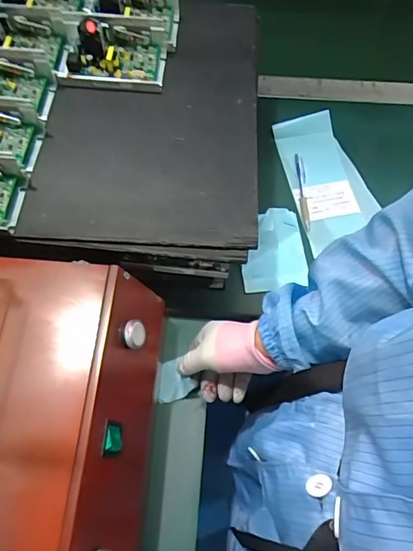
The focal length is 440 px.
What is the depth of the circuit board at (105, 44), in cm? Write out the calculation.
Edges: (65, 49), (166, 53)
Real span parallel to the image plane ≈ 13.0 cm
Span in the image = √((166 − 65)² + (53 − 49)²) = 101 px
Depth = focal length × real span / span in the image = 440 × 13.0 / 101 = 56.6 cm
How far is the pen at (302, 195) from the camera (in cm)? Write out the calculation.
Edges: (297, 153), (307, 233)
Real span parallel to the image plane ≈ 12.2 cm
Span in the image = √((307 − 297)² + (233 − 153)²) = 81 px
Depth = focal length × real span / span in the image = 440 × 12.2 / 81 = 66.3 cm
